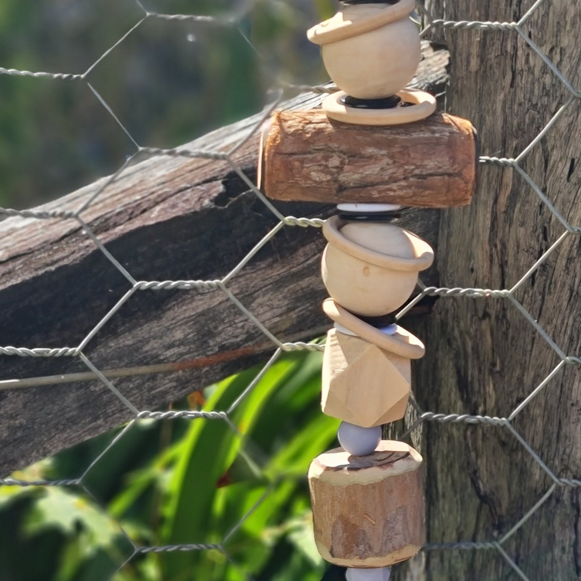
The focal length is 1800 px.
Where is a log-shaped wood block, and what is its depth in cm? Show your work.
Position in the image: (367, 160)
Endpoints: (261, 158), (475, 163)
Size in the image = √((475 − 261)² + (163 − 158)²) = 214 px
Real size ≈ 6.1 cm
Distance = focal length × real size / size in the image = 1800 × 6.1 / 214 = 51.3 cm
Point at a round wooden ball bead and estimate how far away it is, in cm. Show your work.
Position in the image: (365, 270)
Endpoints: (355, 312), (385, 224)
Size in the image = √((385 − 355)² + (312 − 224)²) = 93 px
Real size ≈ 2.7 cm
Distance = focal length × real size / size in the image = 1800 × 2.7 / 93 = 52.3 cm
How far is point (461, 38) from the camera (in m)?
0.58
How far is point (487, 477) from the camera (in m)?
0.60
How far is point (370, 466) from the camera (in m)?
0.53
